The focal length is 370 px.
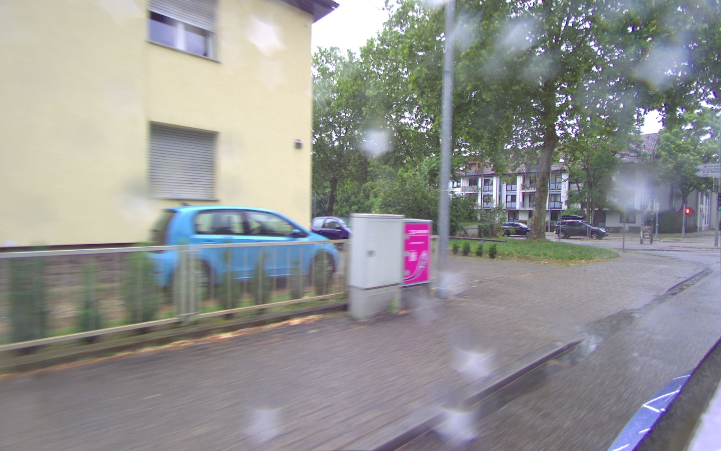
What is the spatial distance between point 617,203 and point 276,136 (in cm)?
4803

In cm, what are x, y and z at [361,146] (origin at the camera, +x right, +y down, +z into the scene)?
(57, -671, 3498)

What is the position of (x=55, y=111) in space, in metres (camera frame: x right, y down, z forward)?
(-5.20, -1.83, 6.46)

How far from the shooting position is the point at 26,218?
6.25 meters

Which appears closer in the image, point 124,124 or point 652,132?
point 124,124

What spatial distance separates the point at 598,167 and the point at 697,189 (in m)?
18.6

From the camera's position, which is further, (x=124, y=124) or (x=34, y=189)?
(x=124, y=124)

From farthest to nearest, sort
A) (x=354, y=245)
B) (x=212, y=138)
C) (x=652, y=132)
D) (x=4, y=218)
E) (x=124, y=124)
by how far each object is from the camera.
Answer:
(x=652, y=132)
(x=212, y=138)
(x=124, y=124)
(x=4, y=218)
(x=354, y=245)

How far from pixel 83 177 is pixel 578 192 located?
54862 millimetres

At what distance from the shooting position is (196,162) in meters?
8.38

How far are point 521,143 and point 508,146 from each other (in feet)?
3.49

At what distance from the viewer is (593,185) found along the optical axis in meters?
46.6

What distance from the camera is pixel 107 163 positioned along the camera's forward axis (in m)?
7.00

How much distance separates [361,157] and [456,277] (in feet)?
88.3

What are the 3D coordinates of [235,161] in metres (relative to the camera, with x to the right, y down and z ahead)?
(-2.79, -1.33, 8.67)

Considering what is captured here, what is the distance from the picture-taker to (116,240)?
23.4 ft

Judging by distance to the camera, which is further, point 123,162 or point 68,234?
point 123,162

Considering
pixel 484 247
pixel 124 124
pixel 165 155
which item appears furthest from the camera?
pixel 484 247

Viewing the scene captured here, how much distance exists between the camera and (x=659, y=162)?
140ft

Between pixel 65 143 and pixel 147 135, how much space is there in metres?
1.33

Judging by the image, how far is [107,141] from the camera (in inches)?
275

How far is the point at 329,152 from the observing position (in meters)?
36.2

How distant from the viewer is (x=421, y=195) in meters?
20.2
